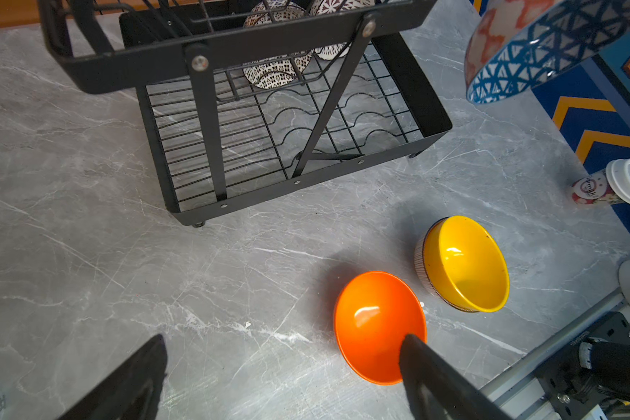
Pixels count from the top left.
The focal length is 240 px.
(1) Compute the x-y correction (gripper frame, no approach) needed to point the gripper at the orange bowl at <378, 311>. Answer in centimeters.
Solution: In gripper coordinates, pointing the fingers straight at the orange bowl at <378, 311> calls for a shift of 12.0cm to the right and 16.4cm down.
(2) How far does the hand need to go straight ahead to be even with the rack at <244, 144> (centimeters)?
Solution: About 31.2cm along the axis.
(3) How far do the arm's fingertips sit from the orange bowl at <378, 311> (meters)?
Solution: The fingertips are 0.260m from the orange bowl at <378, 311>.
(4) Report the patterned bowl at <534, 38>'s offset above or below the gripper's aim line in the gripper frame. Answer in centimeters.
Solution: For the arm to point straight at the patterned bowl at <534, 38>, its up/down shift in the gripper's frame is 11.8cm up.
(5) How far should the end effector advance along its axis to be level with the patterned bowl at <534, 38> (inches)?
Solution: Around 7.0in forward.
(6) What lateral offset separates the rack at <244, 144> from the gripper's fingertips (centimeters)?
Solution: About 6.4cm to the left.
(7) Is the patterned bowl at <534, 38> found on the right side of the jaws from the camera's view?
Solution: Yep
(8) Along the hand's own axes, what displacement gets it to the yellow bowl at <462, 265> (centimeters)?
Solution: The hand-frame displacement from the fingertips to the yellow bowl at <462, 265> is 24.8cm to the right, 12.9cm down and 20.8cm forward.
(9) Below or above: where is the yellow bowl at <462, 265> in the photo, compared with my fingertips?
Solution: The yellow bowl at <462, 265> appears above the fingertips in the photo.
